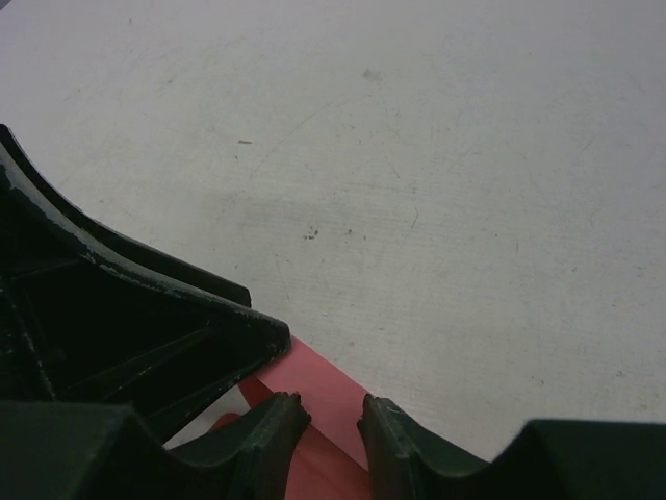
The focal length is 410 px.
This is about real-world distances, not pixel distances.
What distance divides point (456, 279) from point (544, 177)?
0.097 m

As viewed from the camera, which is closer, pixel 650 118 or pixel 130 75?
pixel 650 118

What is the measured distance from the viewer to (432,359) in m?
0.226

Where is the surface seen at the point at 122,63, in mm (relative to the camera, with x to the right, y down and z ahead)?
(-197, -175, 382)

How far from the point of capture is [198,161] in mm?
313

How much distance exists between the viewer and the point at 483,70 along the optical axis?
32.1cm

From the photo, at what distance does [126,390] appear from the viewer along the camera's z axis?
120mm

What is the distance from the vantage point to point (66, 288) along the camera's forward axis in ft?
0.351

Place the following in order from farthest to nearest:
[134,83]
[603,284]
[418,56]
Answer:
1. [134,83]
2. [418,56]
3. [603,284]

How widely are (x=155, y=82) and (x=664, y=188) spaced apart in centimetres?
39.8

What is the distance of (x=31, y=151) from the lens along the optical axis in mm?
342

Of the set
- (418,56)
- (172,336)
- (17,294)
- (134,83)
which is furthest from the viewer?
(134,83)

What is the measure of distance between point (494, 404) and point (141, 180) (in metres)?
0.284

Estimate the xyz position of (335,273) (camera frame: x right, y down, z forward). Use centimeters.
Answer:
(0.3, 1.5, 25.7)

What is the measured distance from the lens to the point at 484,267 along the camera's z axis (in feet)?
0.809

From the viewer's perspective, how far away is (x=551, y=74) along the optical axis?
1.019 ft

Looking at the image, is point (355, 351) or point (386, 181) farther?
point (386, 181)

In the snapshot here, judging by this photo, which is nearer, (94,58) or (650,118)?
(650,118)

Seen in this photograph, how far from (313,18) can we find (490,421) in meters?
0.359

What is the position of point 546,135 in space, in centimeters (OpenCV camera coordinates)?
(15.1, -7.9, 28.5)

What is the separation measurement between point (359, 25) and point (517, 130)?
17.4 cm

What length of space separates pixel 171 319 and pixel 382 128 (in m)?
0.229

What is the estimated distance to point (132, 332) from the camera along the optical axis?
4.71 inches
